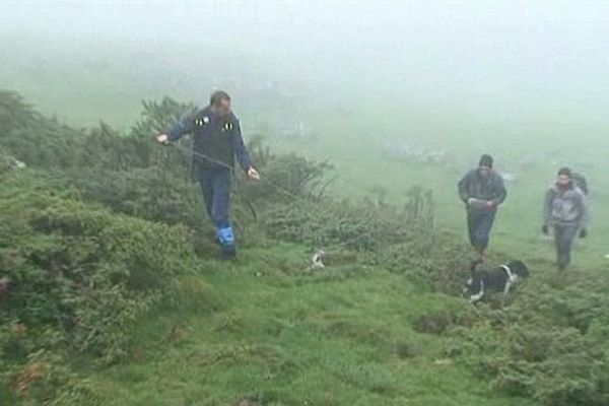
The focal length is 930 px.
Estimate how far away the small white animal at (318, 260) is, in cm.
1426.6
